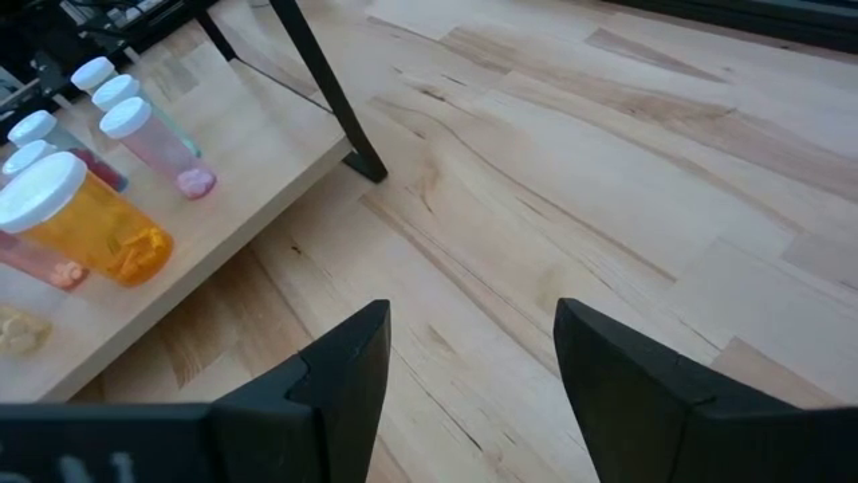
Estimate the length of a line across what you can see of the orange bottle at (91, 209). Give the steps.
Physical size: about 4.2 cm
Opposite edges: (69, 258), (104, 182)
Size in the image = sqrt((104 - 69)^2 + (258 - 182)^2) = 84 px
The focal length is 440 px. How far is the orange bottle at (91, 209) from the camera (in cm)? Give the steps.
Distance = focal length * physical size / size in the image = 440 * 4.2 / 84 = 22.0 cm
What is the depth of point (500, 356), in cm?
20.6
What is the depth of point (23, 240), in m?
0.244
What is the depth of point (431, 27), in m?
0.393
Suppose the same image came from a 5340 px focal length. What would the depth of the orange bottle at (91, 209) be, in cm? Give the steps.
Distance = focal length * physical size / size in the image = 5340 * 4.2 / 84 = 267.0 cm
